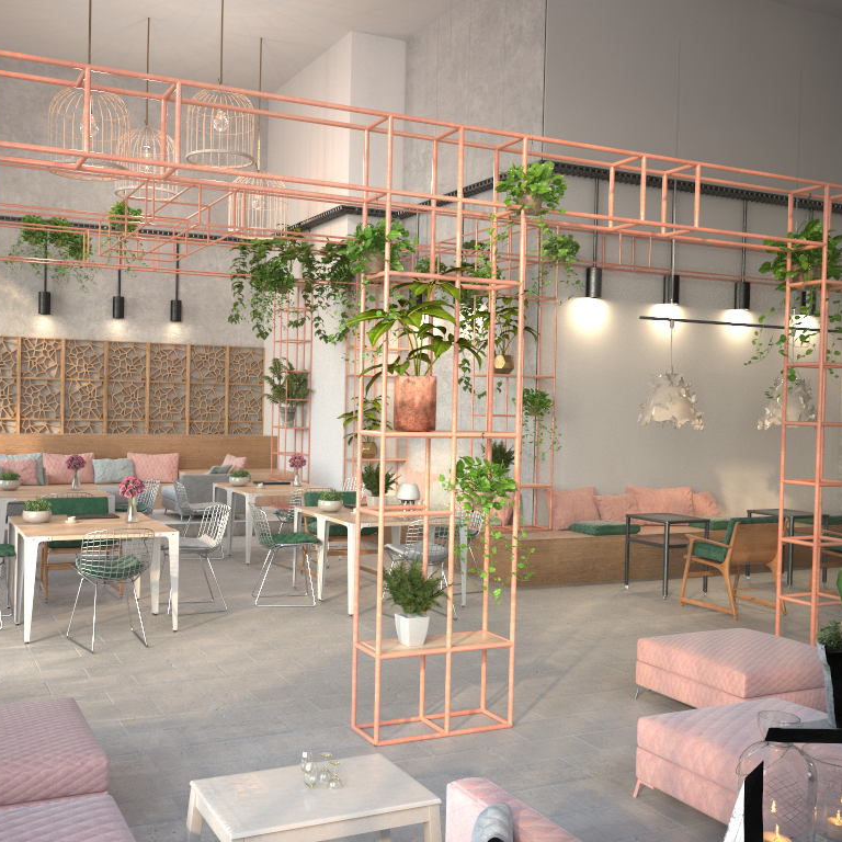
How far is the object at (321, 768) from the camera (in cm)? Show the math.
Edges: (300, 764), (340, 764)
Physical size ≈ 15.6 cm
Size in the image = 340 - 300 = 40 px
Focal length ≈ 970 px
Distance = focal length * physical size / size in the image = 970 * 15.6 / 40 = 378.3 cm
